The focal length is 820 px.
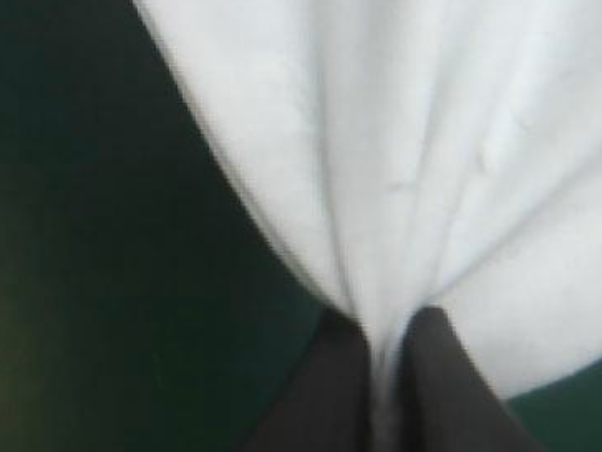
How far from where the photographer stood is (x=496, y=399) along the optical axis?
91mm

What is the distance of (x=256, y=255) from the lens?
271mm

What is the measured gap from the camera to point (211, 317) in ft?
0.90

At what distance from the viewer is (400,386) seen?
10.3cm

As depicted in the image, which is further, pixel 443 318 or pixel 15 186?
pixel 15 186

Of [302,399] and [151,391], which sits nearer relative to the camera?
[302,399]

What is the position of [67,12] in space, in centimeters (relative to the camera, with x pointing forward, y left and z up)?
(25.8, 7.2, 6.6)

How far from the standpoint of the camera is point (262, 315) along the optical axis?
27.4cm

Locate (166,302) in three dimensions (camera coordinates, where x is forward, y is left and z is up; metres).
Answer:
(0.271, 0.042, -0.024)

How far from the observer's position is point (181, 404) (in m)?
0.28

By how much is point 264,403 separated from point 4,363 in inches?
3.20

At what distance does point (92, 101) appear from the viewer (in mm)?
263

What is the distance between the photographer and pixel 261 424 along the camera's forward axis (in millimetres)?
88

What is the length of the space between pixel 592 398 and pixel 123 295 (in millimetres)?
160

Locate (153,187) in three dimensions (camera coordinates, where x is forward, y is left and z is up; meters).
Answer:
(0.267, 0.047, 0.012)

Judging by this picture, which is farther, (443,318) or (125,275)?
(125,275)

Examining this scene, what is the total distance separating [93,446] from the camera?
0.905ft

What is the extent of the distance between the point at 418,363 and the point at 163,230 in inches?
7.12

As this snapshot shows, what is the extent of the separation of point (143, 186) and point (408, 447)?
183 mm

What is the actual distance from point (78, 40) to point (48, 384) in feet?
0.35

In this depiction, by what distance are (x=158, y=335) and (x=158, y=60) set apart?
8.8 cm
